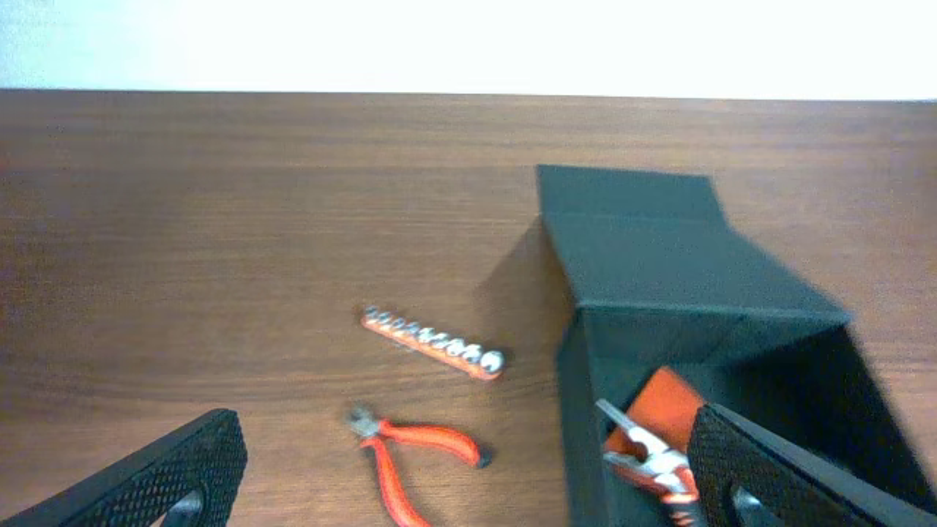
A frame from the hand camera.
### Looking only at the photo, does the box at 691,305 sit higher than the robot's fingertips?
Yes.

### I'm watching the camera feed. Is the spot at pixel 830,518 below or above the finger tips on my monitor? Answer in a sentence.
In the photo, the spot at pixel 830,518 is below the finger tips.

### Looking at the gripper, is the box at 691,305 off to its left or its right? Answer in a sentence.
To center on the box at 691,305, the arm must translate right.

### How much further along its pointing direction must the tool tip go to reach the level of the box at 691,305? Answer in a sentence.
Looking down the gripper's axis, the fingertips are behind the box at 691,305 by 218 mm.

